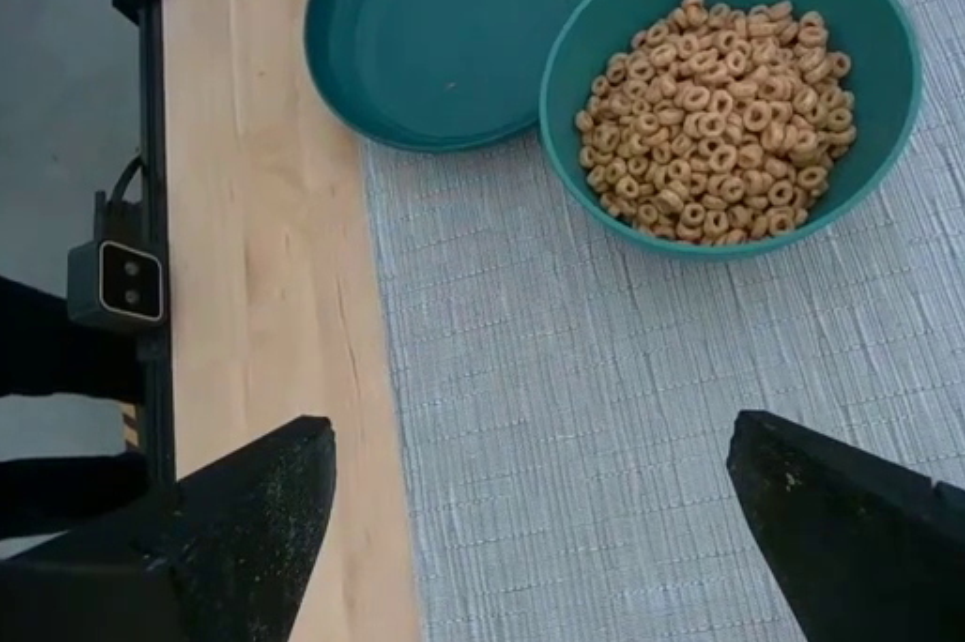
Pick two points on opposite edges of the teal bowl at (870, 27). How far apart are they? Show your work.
Physical span ≈ 14.7 cm
Edge pixels: (541, 121), (913, 121)
Apparent span = 913 − 541 = 372 px
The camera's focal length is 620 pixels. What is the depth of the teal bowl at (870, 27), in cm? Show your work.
Distance = focal length × physical span ÷ apparent span = 620 × 14.7 ÷ 372 = 24.5 cm
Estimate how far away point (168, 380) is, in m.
0.378
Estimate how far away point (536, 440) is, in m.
0.314
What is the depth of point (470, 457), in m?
0.320
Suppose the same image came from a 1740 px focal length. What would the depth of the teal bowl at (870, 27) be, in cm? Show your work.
Distance = focal length × physical span ÷ apparent span = 1740 × 14.7 ÷ 372 = 68.8 cm
